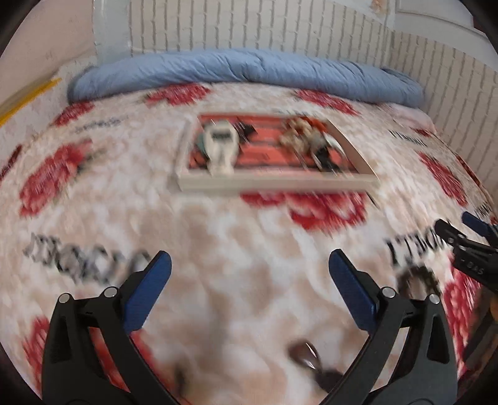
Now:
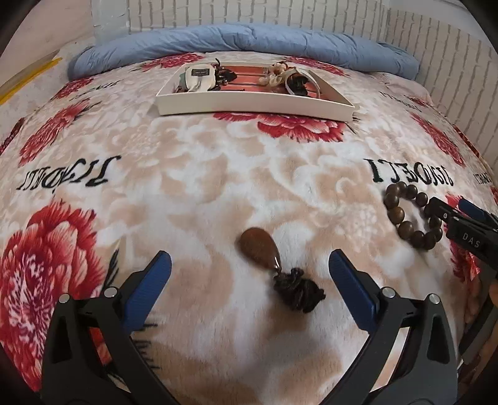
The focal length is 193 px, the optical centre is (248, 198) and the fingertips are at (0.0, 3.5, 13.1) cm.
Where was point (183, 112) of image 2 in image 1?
[205, 188]
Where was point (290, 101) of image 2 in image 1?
[321, 184]
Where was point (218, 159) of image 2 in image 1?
[259, 266]
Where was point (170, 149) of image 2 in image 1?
[205, 249]
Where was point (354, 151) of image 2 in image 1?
[375, 232]
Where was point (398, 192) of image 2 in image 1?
[412, 277]
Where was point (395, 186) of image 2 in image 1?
[409, 273]
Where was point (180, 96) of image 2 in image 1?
[207, 179]
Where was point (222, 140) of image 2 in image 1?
[257, 238]
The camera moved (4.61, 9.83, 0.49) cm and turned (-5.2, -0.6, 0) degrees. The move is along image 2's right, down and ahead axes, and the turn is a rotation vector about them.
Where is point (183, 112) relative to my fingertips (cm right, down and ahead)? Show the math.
In image 1: (205, 188)
Lens distortion: too large to triangulate
Depth by eye ≈ 26.2 cm
Right of the camera ≈ -10.0 cm
Down from the camera ≈ -13.2 cm
From the fingertips = (right, down, depth) - fingertips = (-10.0, -13.2, 26.2) - (0.0, 3.5, 13.1) = (-10.0, -16.7, 13.1) cm
Between the fingers? no
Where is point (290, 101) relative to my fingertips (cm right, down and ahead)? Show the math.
In image 1: (321, 184)
Lens distortion: too large to triangulate
Depth by eye ≈ 26.2 cm
Right of the camera ≈ 6.3 cm
Down from the camera ≈ -14.8 cm
From the fingertips = (right, down, depth) - fingertips = (6.3, -14.8, 26.2) - (0.0, 3.5, 13.1) = (6.3, -18.3, 13.1) cm
Between the fingers? no
